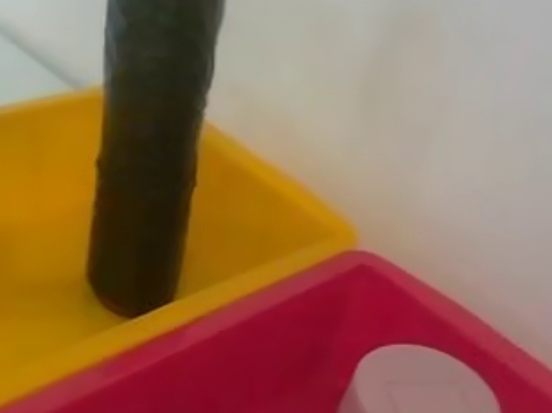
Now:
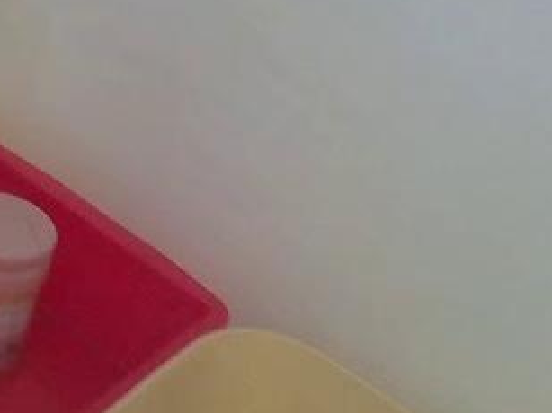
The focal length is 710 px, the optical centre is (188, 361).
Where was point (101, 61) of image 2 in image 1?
[524, 149]
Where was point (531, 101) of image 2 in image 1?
out of view
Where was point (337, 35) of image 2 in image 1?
out of view
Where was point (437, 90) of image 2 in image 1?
out of view
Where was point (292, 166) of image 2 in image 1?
out of view
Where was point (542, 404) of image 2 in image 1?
out of view
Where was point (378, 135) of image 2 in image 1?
out of view
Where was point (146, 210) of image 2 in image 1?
out of view
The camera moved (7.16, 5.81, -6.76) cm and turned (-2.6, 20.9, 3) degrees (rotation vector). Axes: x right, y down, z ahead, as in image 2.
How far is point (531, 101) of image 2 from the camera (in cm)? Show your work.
In image 1: out of view, so can't triangulate
Depth by eye ≈ 29.4 cm
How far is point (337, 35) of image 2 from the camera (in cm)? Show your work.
In image 1: out of view, so can't triangulate
Depth by eye ≈ 33.0 cm
